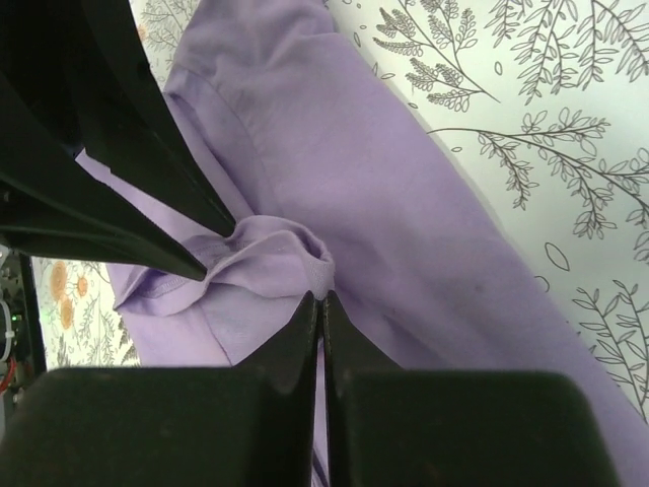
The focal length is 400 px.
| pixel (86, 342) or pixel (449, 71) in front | Pixel (449, 71). |
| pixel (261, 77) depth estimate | 0.217 metres. |
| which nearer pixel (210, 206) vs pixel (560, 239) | Pixel (560, 239). |
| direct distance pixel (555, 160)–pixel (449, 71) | 0.058 metres. |
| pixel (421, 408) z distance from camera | 0.032 metres. |
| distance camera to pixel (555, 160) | 0.139 metres. |
